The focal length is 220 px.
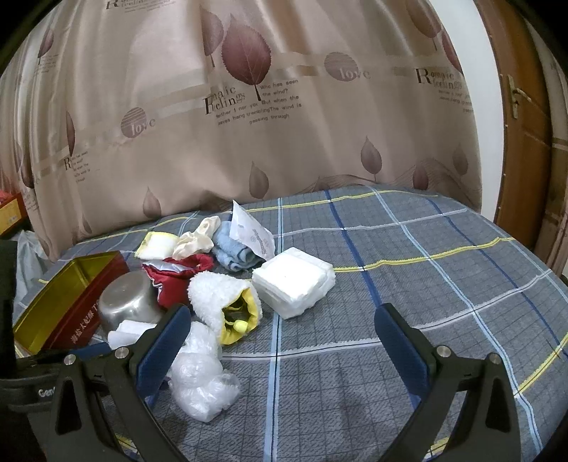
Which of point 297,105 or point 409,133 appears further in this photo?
point 409,133

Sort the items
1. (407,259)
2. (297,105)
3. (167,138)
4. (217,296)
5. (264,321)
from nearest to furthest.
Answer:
(217,296) < (264,321) < (407,259) < (297,105) < (167,138)

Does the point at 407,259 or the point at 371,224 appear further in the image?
the point at 371,224

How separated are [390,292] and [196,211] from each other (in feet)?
1.467

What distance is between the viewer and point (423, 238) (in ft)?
0.956

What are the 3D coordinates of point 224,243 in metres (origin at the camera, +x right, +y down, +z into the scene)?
(-0.081, 0.003, 0.297)

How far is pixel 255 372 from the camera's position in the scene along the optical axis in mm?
156

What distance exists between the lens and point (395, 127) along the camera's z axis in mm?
424

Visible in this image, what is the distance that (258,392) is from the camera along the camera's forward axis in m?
0.139

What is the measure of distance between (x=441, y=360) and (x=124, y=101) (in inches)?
26.26

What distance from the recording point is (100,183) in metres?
0.421

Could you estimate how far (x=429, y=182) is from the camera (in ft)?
1.618

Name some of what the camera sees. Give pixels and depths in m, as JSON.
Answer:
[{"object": "blue cloth", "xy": [231, 249], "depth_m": 0.285}, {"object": "white fleece pouch", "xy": [220, 299], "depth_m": 0.174}, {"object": "curtain", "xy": [284, 124], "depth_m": 0.390}]

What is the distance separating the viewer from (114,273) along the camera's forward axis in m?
0.260

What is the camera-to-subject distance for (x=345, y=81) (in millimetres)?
371

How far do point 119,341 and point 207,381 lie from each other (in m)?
0.097

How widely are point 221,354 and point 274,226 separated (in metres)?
0.257

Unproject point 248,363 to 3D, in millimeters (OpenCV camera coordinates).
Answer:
(-30, 104, 165)
